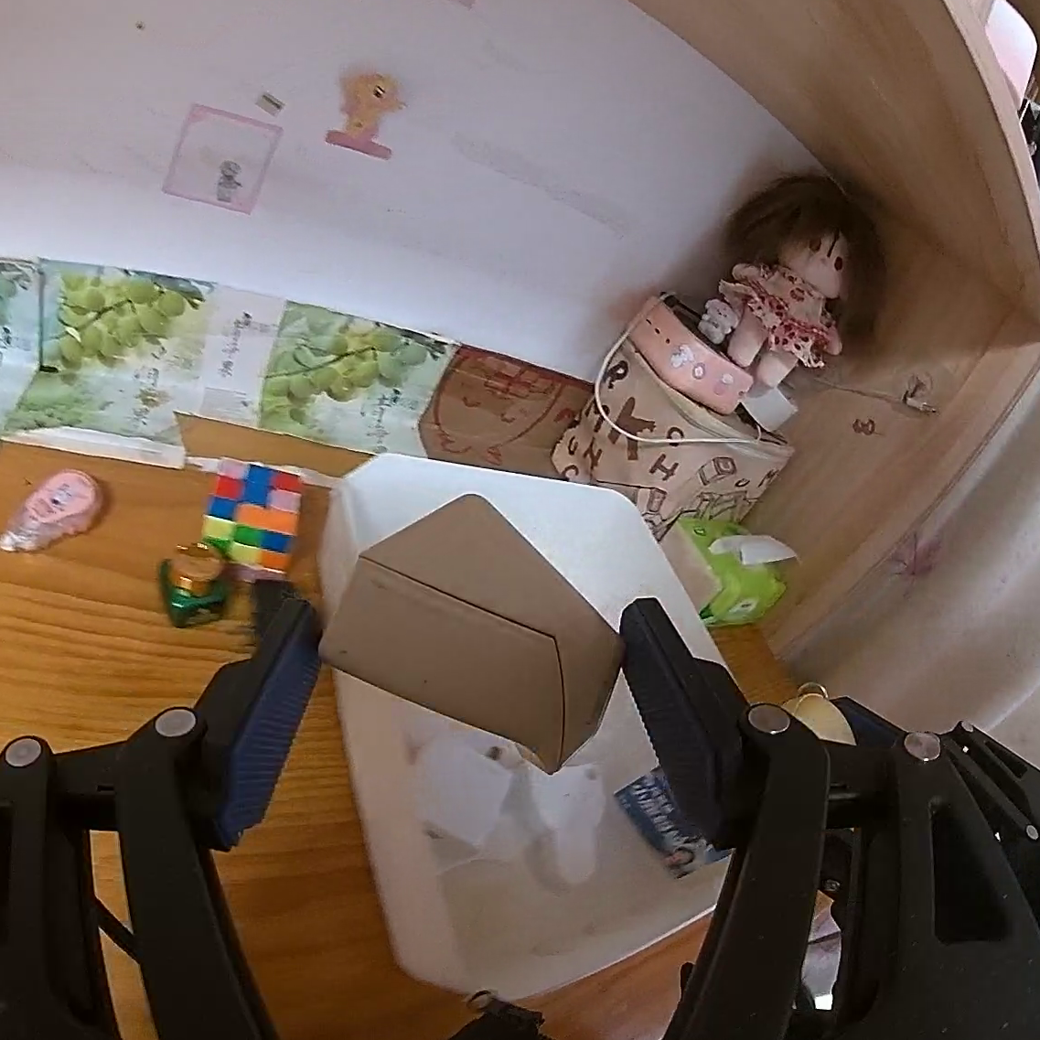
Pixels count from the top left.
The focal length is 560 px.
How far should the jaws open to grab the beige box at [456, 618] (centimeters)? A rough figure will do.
4cm

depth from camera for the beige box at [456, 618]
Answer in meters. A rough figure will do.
0.10m

